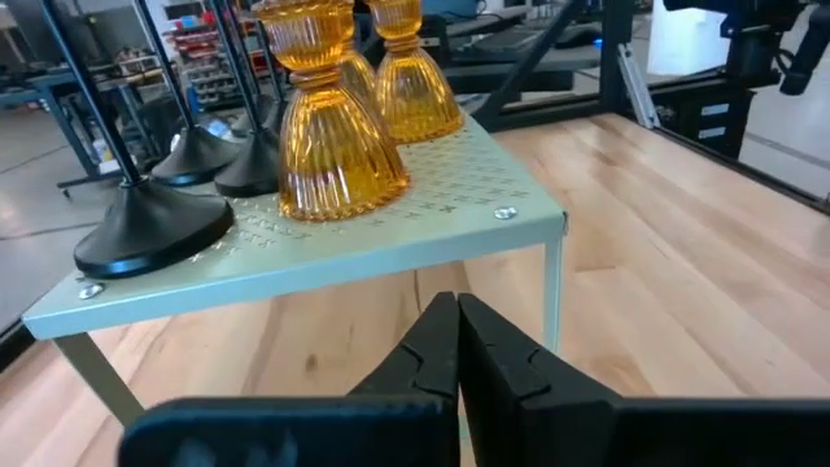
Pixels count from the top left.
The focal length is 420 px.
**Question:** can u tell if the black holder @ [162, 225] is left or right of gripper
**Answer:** left

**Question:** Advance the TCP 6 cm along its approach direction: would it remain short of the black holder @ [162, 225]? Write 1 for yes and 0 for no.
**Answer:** 1

